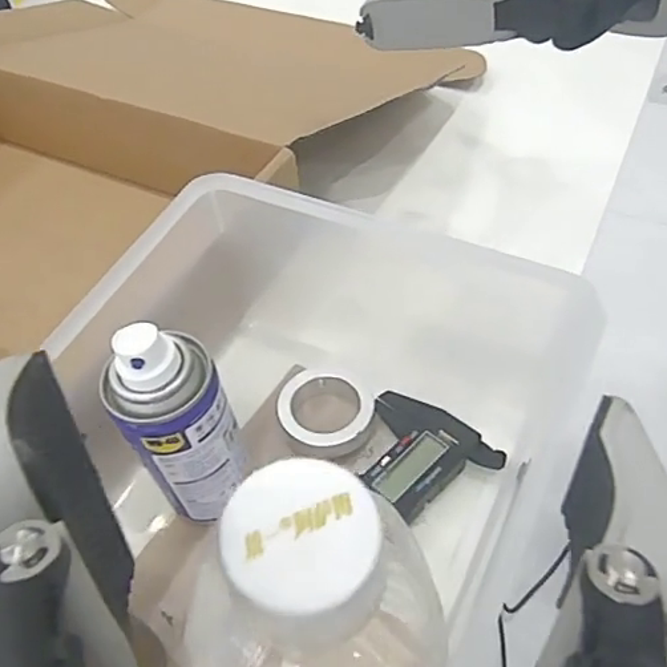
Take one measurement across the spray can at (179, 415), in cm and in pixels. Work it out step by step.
Physical size ≈ 4.0 cm
Edge pixels: (134, 448), (220, 387)
Size in the image = √((220 − 134)² + (448 − 387)²) = 105 px
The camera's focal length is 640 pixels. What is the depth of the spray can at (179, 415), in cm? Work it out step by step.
Distance from the camera = focal length × physical size ÷ size in the image = 640 × 4.0 ÷ 105 = 24.4 cm
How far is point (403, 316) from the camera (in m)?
0.33
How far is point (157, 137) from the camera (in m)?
0.42
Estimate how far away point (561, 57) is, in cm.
52.4
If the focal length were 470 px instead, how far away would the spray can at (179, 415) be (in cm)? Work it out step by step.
Distance from the camera = focal length × physical size ÷ size in the image = 470 × 4.0 ÷ 105 = 17.9 cm
